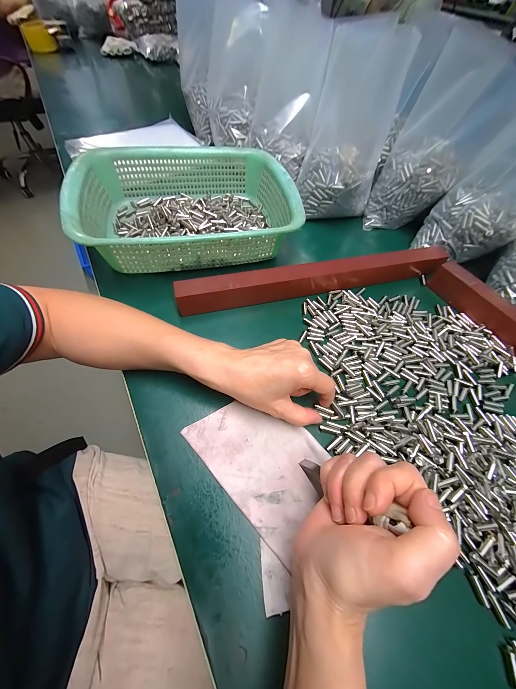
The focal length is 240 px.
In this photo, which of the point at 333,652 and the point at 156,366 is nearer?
the point at 333,652

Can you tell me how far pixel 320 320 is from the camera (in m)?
0.316

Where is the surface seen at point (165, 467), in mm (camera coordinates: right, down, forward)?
(-85, 112, 217)

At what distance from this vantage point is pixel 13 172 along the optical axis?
173.6cm

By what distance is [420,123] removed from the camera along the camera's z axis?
1.177ft

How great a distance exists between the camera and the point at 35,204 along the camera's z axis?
164.9 centimetres

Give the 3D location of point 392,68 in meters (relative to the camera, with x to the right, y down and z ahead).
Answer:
(0.179, -0.368, 0.318)

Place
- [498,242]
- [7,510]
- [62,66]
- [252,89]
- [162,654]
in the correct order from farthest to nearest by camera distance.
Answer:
[62,66]
[252,89]
[498,242]
[162,654]
[7,510]

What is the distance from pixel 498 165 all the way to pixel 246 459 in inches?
20.00

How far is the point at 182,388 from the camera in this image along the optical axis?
260 millimetres

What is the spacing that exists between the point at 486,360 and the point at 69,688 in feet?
1.936

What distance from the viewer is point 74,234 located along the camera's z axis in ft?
0.829

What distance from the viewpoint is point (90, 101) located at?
909mm

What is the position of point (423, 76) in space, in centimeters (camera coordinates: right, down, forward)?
(24.5, -39.7, 35.3)

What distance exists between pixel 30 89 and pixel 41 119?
167mm

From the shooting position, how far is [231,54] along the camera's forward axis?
0.439 m

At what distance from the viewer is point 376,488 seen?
0.144 m

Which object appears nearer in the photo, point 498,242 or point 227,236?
point 227,236

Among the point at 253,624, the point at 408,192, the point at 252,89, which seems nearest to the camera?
the point at 253,624

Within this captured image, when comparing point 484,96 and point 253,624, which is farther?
point 484,96

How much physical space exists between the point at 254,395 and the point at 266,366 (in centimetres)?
2.8

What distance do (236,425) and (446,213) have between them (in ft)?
1.427

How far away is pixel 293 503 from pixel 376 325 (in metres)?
0.233
